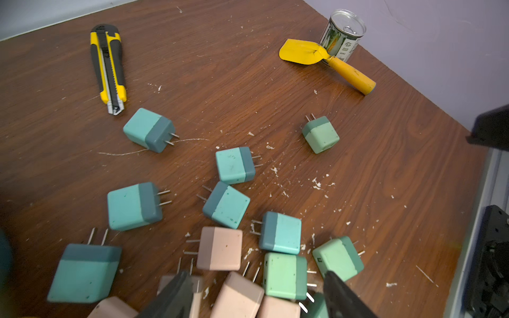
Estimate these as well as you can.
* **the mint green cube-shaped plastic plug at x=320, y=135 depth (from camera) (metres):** 0.28
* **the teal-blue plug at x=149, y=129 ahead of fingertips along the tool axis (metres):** 0.16
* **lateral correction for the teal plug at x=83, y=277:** left
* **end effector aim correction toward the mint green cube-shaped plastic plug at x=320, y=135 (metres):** 0.10 to the right / 0.01 up
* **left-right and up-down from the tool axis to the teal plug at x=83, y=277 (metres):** 0.16 to the left / 0.06 down
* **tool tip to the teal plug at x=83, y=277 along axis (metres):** 0.04
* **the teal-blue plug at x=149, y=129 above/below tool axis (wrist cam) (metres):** 0.03 up
